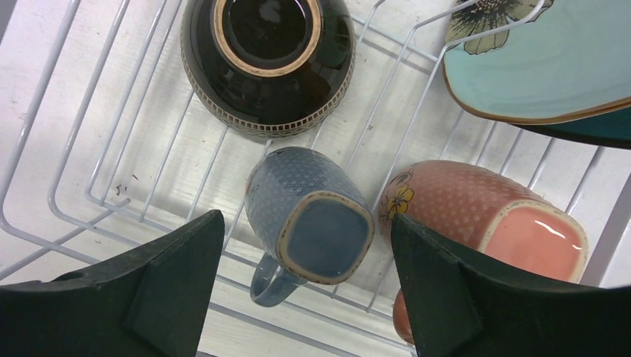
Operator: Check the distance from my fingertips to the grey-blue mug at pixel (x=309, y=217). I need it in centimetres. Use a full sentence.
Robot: Measured from the fingertips, the grey-blue mug at pixel (x=309, y=217) is 1.4 centimetres away.
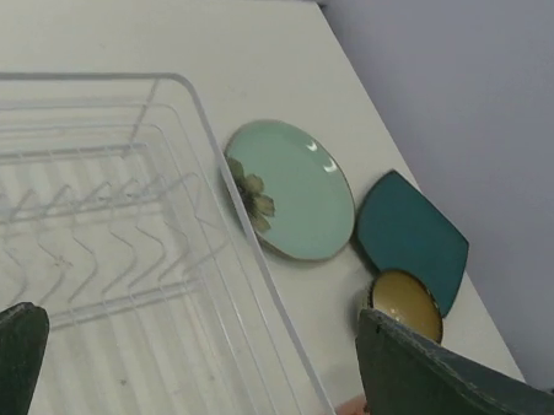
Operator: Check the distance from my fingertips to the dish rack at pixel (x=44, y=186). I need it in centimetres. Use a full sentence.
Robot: Measured from the fingertips, the dish rack at pixel (x=44, y=186) is 42.3 centimetres away.
